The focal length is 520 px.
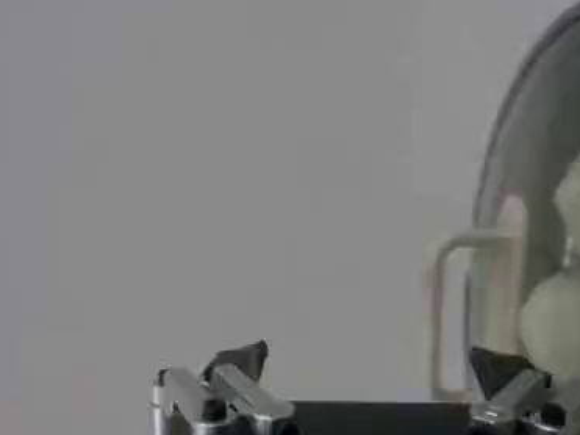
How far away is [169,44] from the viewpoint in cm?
58.6

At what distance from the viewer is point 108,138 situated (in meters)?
0.60

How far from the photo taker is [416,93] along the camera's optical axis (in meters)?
0.57

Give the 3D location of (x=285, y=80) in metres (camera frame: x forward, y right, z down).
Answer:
(0.578, -0.003, -0.151)

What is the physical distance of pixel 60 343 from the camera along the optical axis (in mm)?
632

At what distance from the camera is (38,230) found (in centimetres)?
62.2

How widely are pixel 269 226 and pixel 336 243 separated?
79 millimetres

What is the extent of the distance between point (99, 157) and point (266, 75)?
0.21 metres

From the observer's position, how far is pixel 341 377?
0.60m

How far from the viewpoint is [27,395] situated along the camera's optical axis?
641 mm

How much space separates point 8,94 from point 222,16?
0.839 ft

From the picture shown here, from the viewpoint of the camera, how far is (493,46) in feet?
1.82

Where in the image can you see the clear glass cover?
(535, 125)

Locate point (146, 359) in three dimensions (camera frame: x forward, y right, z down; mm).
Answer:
(625, -167, 167)

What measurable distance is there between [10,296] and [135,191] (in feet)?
0.64

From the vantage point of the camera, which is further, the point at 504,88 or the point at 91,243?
the point at 91,243

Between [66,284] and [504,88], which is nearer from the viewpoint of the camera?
[504,88]
